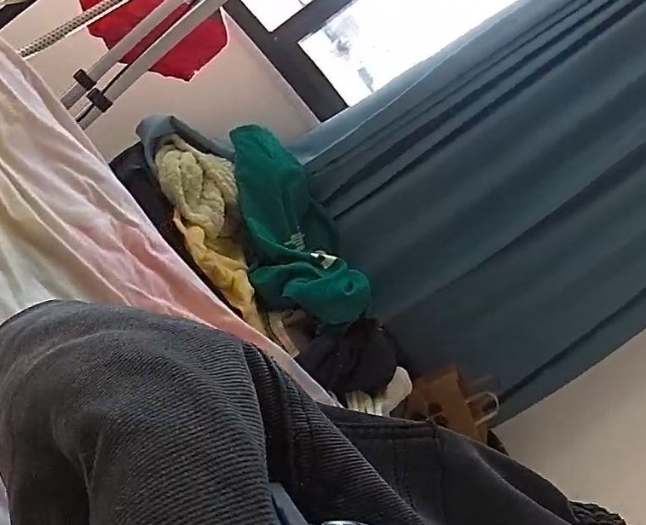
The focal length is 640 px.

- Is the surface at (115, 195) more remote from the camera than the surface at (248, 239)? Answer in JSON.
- {"result": false}
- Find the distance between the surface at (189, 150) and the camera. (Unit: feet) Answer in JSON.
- {"result_ft": 5.3}
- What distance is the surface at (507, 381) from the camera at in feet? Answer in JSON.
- {"result_ft": 7.6}
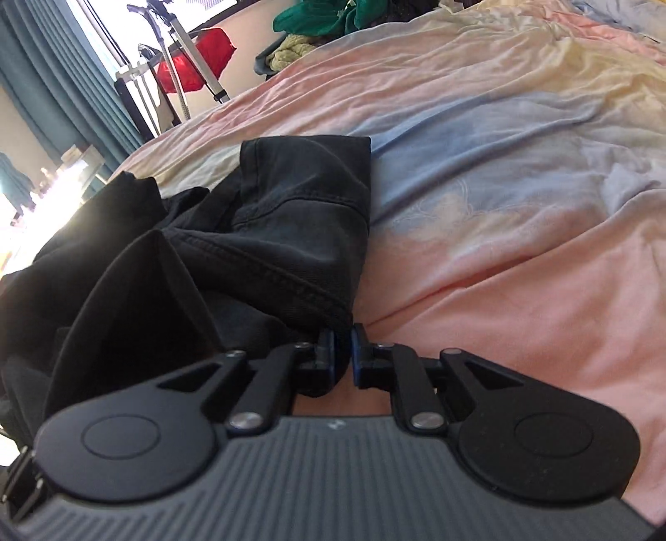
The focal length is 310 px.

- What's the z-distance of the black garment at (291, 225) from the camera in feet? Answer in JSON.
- {"result_ft": 0.6}
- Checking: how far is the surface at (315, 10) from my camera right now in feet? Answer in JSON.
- {"result_ft": 3.8}
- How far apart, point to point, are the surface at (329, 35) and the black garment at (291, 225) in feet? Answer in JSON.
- {"result_ft": 4.7}
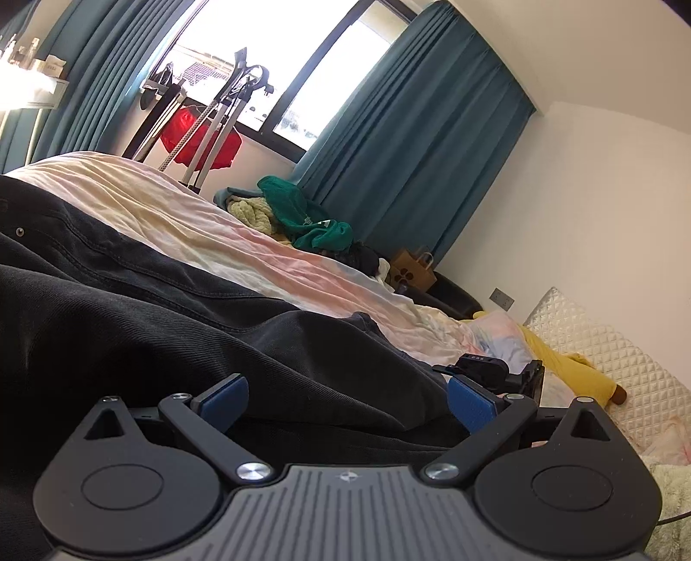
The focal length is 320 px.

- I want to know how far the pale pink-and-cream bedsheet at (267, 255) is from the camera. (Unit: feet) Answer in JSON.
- {"result_ft": 2.0}
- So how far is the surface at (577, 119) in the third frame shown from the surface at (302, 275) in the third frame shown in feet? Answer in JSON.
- {"result_ft": 8.3}
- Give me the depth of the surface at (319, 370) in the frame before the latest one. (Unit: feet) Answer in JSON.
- {"result_ft": 0.3}
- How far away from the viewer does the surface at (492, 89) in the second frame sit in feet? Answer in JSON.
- {"result_ft": 1.1}
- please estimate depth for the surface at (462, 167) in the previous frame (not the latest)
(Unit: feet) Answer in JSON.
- {"result_ft": 0.8}
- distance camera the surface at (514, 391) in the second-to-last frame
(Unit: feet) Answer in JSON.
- {"result_ft": 0.2}
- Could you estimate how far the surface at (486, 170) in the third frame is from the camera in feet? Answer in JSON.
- {"result_ft": 7.3}
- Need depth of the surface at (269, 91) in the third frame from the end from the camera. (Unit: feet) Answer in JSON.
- {"result_ft": 6.3}
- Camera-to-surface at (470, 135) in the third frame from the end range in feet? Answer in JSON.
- {"result_ft": 6.2}
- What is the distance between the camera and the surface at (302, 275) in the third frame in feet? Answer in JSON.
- {"result_ft": 2.2}
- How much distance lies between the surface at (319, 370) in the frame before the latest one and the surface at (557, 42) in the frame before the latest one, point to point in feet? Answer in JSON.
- {"result_ft": 2.2}
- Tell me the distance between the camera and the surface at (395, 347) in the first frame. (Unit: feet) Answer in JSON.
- {"result_ft": 7.0}
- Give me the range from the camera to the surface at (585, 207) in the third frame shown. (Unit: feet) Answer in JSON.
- {"result_ft": 5.2}
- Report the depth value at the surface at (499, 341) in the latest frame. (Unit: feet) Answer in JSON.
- {"result_ft": 4.2}
